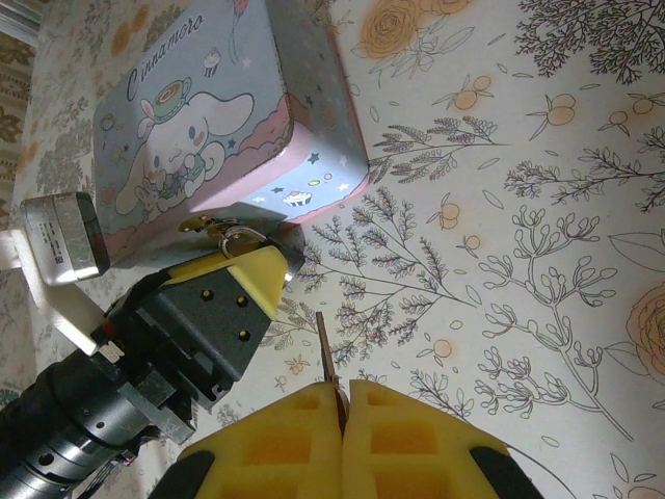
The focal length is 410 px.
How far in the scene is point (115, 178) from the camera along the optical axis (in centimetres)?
26.3

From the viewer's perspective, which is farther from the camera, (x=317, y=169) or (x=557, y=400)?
(x=317, y=169)

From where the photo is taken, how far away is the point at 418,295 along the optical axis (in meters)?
0.214

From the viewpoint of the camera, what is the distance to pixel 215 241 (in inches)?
9.28

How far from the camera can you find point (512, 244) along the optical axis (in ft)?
0.626

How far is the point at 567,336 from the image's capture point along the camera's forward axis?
0.566 feet

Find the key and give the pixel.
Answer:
(324, 351)

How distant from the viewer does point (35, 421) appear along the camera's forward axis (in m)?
0.189

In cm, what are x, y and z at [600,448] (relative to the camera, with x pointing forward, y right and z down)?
(16.1, 10.6, 8.0)

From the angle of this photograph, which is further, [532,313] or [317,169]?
[317,169]

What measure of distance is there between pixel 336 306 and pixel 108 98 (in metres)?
0.216

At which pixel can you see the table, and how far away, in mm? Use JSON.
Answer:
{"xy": [499, 208], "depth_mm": 196}

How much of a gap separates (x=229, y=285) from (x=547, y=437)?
157 mm

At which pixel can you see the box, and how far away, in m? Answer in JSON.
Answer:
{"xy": [208, 114], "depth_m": 0.214}

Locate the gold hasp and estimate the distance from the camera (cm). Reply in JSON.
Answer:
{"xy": [203, 221], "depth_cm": 22.4}

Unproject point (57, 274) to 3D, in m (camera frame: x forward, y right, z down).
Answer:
(0.181, -0.125, 0.012)

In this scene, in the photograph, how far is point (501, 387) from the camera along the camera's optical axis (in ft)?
0.607

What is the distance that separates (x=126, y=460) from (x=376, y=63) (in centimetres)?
27.0

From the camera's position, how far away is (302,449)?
2.82 inches
